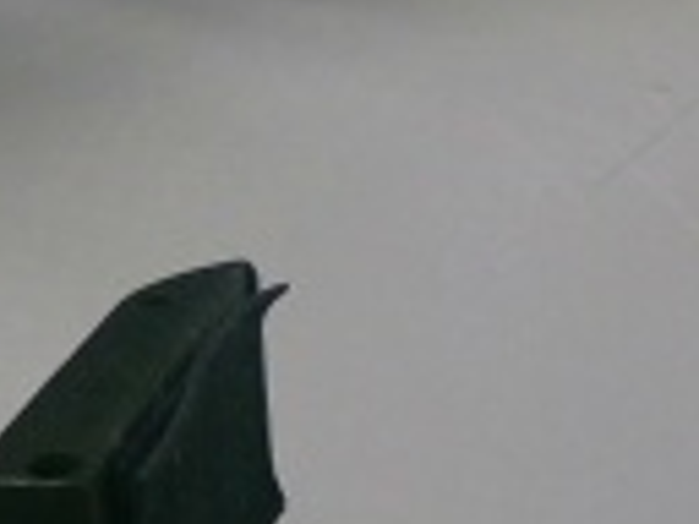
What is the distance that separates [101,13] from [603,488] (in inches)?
9.74

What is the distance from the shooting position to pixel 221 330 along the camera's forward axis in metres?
0.09

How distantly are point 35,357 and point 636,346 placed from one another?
0.11 metres

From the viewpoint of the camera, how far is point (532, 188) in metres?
0.24

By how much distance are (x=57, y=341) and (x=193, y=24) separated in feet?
0.47

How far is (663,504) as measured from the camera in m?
0.17

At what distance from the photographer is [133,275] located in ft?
0.81

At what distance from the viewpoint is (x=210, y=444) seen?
9.0 centimetres

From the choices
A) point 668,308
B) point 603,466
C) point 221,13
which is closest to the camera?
point 603,466

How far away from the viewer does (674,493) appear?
17.0 cm

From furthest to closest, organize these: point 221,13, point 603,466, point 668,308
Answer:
point 221,13
point 668,308
point 603,466

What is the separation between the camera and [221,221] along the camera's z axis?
258 millimetres

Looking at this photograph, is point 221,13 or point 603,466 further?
point 221,13

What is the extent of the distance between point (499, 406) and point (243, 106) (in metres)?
0.13

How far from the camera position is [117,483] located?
76mm

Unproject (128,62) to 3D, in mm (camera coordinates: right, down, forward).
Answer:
(-58, -54, 337)

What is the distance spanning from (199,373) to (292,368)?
12.5 centimetres

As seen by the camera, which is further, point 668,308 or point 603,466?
point 668,308

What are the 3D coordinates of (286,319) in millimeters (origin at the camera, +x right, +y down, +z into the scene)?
(-11, 11, 225)

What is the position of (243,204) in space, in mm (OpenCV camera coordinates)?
(-22, -12, 262)

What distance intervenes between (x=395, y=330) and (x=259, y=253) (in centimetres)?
4.2

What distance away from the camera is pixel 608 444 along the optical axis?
0.18m
